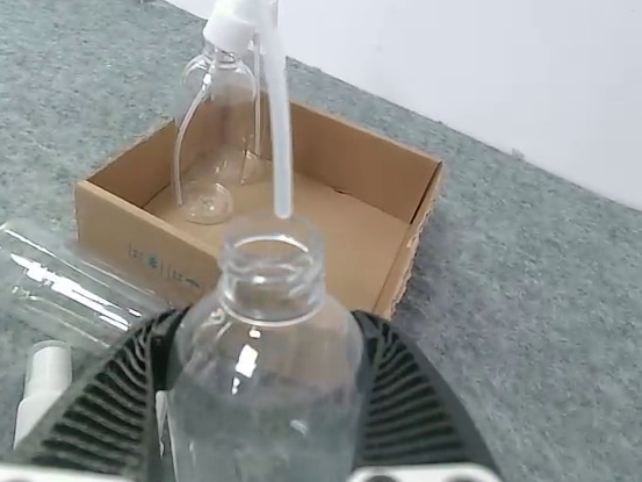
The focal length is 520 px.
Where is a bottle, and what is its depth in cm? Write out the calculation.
Location: (266, 367)
Edge pixels: (171, 353), (362, 353)
Size in pixels = 362 - 171 = 191 px
True size ≈ 3.9 cm
Distance from the camera = focal length · true size / size in pixels = 520 · 3.9 / 191 = 10.6 cm
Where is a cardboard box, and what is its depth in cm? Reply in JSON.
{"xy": [367, 189], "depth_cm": 37.6}
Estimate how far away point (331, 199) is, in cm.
38.0
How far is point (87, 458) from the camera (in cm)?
7.7
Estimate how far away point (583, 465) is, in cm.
25.8
